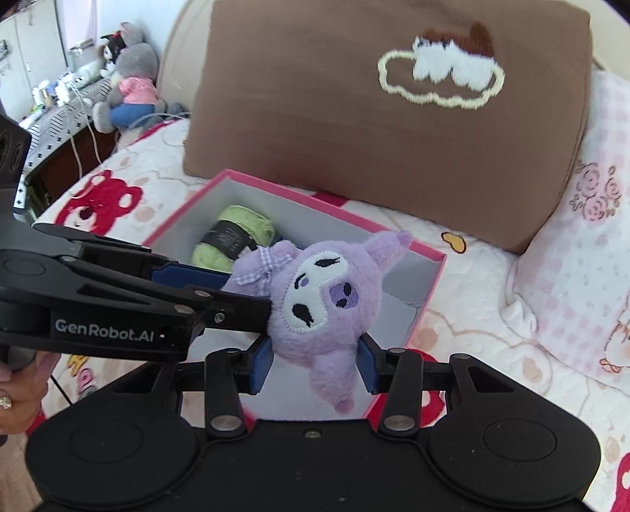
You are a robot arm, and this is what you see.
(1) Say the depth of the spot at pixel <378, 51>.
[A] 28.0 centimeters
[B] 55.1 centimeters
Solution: A
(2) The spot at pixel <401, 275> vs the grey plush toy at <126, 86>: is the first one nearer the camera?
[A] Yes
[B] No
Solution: A
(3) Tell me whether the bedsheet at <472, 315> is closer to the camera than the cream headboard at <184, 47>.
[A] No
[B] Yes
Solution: B
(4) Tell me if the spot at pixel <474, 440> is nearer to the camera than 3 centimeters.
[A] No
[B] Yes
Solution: A
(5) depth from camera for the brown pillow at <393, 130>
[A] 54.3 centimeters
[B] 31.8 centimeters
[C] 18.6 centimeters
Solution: B
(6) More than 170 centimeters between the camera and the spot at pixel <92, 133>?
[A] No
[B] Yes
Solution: A
